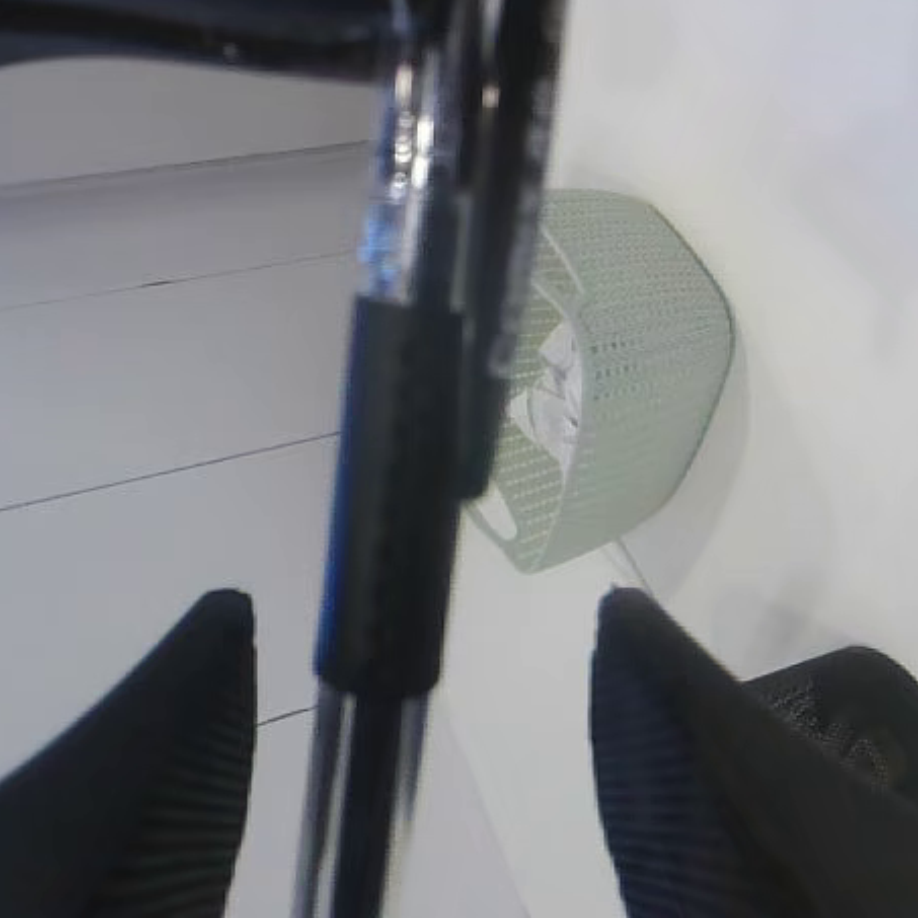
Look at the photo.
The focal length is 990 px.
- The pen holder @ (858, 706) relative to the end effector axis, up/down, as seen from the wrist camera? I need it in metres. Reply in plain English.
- In the gripper frame, the vertical correction needed to align with the pen holder is 0.202 m down.
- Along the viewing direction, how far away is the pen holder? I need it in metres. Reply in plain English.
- Looking through the camera, the pen holder is about 0.427 m away.
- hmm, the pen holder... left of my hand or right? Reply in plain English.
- The side of the gripper that the pen holder is on is the right.
